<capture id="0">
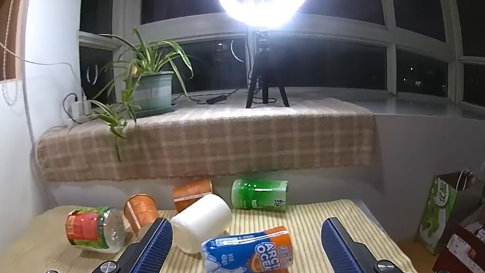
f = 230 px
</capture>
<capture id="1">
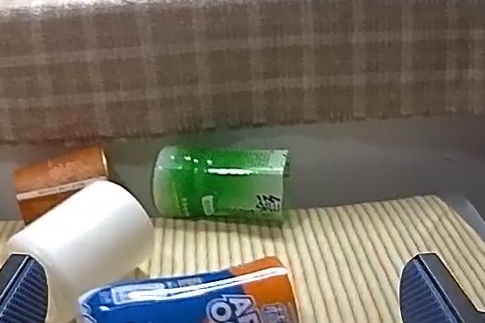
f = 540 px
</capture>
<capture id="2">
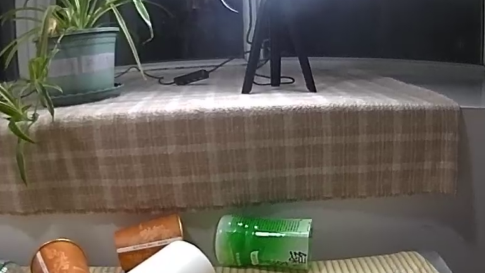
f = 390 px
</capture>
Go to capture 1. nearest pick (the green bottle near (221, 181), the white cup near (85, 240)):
white cup
